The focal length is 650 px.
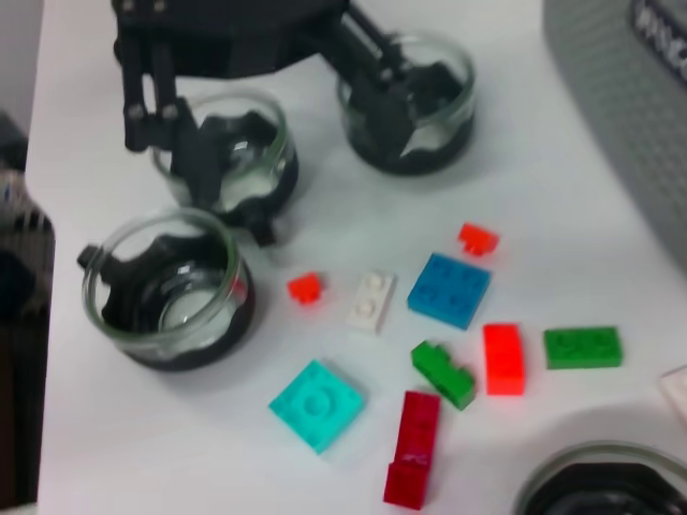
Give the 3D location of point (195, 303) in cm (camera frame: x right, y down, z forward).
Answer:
(-8.2, 2.2, 34.6)

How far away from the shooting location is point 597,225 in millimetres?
327

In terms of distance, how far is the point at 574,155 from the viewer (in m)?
0.35

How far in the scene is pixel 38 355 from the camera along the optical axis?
1265 millimetres

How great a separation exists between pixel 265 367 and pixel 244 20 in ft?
0.52

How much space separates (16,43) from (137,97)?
25.97 inches

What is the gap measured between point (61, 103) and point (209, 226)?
216 mm

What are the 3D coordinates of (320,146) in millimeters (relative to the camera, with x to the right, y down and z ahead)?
(-18, -69, 392)

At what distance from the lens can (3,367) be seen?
120.5 cm

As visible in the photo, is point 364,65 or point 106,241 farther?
point 106,241

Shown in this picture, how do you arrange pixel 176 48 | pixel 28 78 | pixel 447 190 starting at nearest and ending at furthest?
pixel 176 48 → pixel 447 190 → pixel 28 78

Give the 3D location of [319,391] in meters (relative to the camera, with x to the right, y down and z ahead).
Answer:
(-0.014, 0.059, 0.295)

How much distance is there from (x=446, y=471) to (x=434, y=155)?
16.2cm

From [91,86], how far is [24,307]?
2.973 feet

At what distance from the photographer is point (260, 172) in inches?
13.13

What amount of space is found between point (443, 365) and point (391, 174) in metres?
0.12

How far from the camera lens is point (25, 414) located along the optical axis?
120.5 cm

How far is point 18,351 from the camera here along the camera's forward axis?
4.189ft

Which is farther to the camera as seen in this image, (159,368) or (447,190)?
(447,190)

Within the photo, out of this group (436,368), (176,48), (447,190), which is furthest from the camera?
(447,190)

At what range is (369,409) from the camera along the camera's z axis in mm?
296

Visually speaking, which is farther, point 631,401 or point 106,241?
point 106,241

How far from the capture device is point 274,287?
1.122ft
